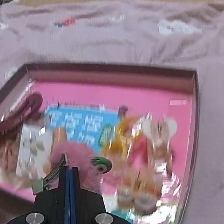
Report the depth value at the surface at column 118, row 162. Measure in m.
about 0.24 m
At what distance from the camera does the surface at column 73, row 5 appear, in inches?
about 25 in
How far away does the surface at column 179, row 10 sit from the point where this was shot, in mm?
about 479 mm
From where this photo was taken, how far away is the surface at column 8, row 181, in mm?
about 259 mm
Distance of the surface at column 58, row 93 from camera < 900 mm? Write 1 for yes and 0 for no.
1
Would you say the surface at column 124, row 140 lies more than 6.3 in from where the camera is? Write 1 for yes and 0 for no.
1
